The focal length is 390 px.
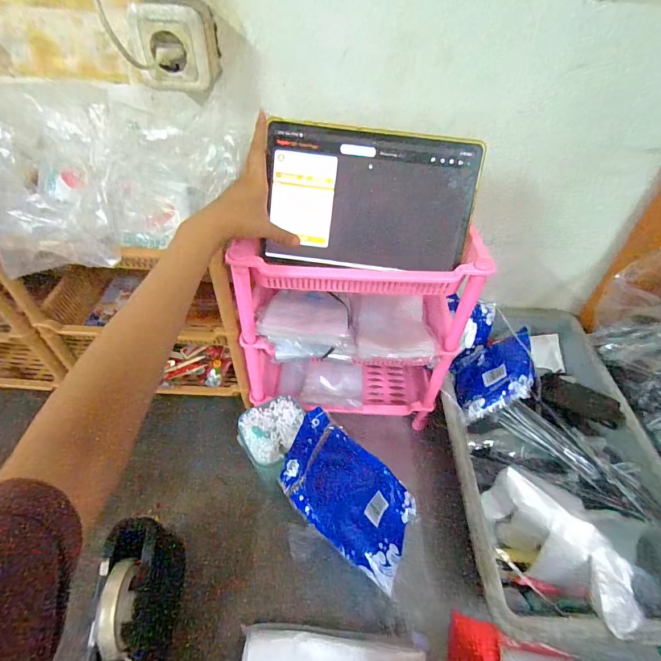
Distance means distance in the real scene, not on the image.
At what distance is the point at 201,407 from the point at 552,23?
71.5 cm

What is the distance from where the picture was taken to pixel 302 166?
465 mm

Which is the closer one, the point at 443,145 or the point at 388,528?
the point at 443,145

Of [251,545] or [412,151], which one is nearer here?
[412,151]

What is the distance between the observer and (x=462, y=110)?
0.537 metres

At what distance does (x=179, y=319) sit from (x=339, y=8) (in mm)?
413

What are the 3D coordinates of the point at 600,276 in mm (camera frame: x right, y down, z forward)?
(480, -97, 688)

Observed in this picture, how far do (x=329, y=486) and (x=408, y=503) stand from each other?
0.430ft

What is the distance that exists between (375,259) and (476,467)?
351 mm

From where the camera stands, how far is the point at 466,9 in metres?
0.454

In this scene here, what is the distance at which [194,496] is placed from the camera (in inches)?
23.16

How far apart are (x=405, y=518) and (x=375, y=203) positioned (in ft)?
1.420

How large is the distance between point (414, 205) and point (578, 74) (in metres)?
0.282

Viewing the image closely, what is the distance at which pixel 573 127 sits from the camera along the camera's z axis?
21.66 inches

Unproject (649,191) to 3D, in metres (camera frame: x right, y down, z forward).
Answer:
(0.483, -0.210, 0.585)

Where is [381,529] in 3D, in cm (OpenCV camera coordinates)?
(6.9, 26.8, 52.1)

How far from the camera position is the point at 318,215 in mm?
478

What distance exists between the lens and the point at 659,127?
522 millimetres

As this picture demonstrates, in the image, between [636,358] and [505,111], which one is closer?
[505,111]

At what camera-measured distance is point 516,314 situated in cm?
83.6

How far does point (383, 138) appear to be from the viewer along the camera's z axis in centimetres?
45.5
